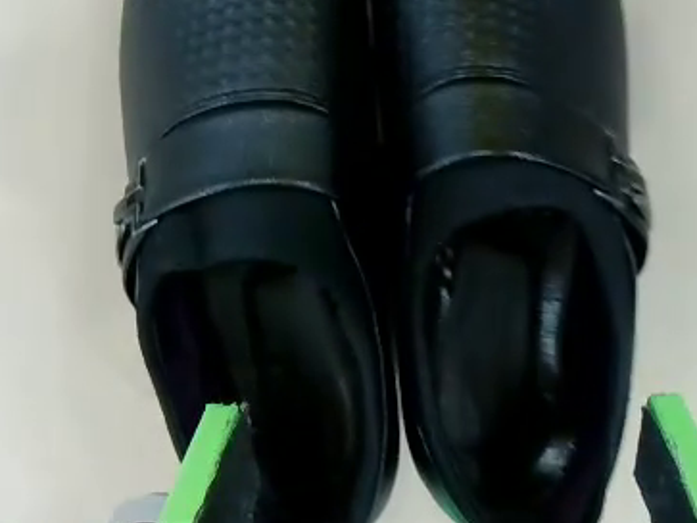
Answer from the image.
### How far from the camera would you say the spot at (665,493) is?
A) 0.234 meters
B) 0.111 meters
B

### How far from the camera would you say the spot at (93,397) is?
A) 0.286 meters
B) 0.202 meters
A

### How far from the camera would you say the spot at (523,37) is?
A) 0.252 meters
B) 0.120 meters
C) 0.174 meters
C

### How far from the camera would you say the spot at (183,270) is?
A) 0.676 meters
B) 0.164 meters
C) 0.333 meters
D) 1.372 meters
B

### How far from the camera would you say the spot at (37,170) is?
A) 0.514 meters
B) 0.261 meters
B

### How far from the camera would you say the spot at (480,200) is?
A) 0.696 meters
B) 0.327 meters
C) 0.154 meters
C

